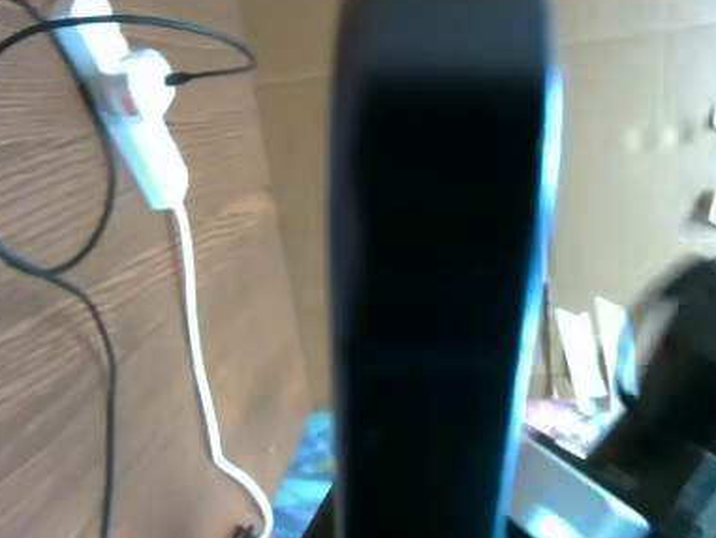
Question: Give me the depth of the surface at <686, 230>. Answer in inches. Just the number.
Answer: 38.8

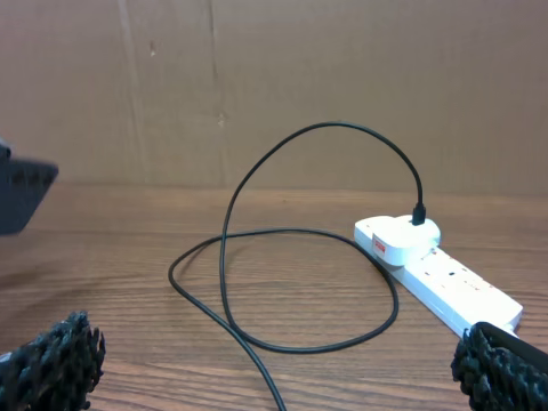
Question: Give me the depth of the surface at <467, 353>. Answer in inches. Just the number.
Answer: 3.7

